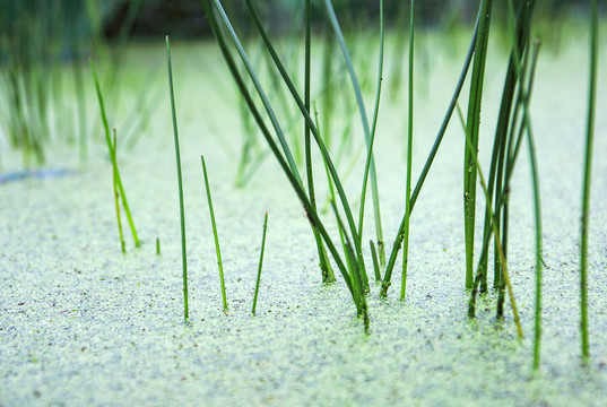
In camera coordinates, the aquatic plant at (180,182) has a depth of 100 cm.
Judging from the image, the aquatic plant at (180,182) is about 32 cm long.
